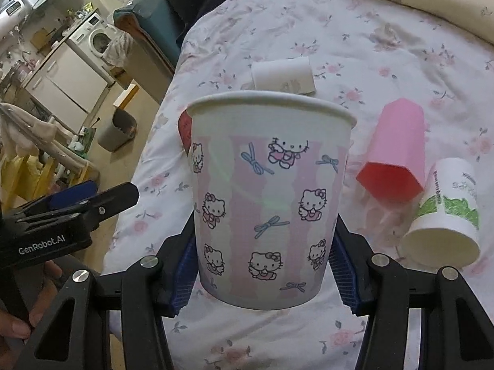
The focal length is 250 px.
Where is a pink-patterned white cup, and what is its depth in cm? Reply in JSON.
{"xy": [269, 154], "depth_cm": 7.5}
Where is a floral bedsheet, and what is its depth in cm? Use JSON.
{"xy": [374, 50], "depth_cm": 35.9}
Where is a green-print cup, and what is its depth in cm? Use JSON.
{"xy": [441, 237], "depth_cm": 14.2}
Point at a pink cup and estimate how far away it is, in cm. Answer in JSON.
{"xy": [391, 174], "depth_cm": 19.6}
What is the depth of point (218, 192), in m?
0.08
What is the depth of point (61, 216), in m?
0.11
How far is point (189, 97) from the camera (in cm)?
45.6
